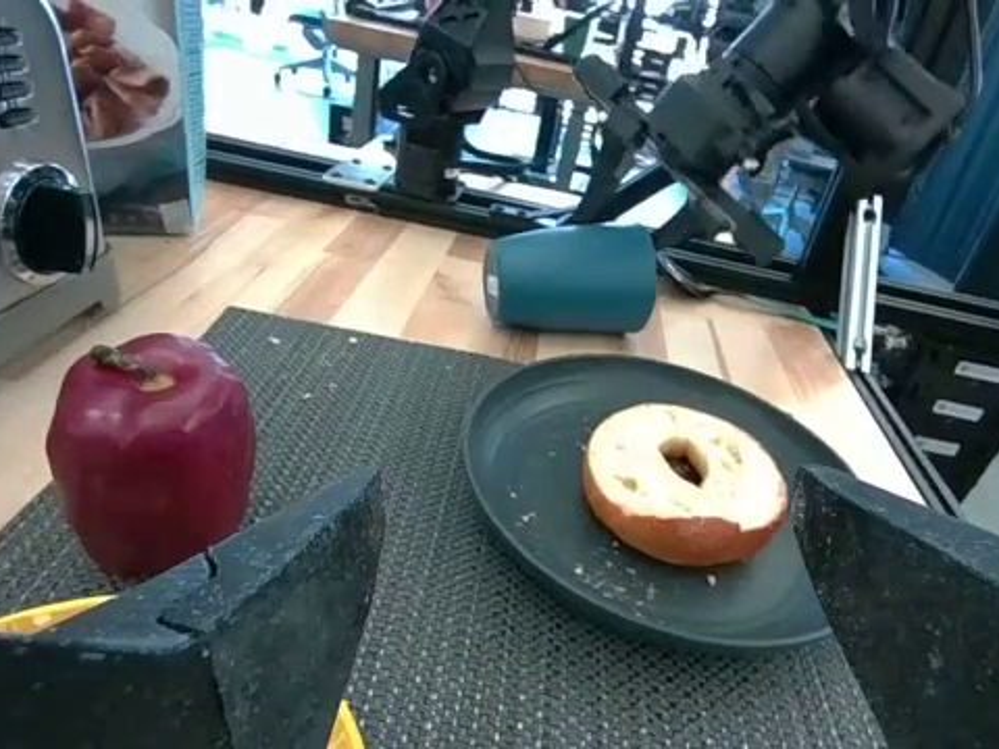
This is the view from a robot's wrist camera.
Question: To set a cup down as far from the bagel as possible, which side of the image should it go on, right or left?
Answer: left

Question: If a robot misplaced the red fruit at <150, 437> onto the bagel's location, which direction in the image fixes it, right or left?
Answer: left

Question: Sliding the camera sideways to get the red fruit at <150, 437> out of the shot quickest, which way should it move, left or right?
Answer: right

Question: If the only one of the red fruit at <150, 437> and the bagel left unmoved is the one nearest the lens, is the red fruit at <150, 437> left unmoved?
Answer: yes

